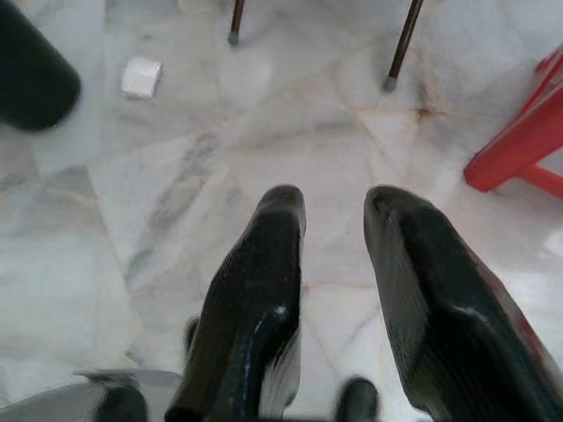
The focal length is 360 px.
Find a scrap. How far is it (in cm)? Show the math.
Position in the image: (141, 76)
Edges: (121, 75), (158, 80)
Size in pixels = sqrt((158 - 121)^2 + (80 - 75)^2) = 37 px
Physical size: about 10.0 cm
Depth = focal length * physical size / size in pixels = 360 * 10.0 / 37 = 97.3 cm
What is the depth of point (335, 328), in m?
0.677
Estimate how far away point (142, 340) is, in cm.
73.6
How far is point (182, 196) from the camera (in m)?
0.813
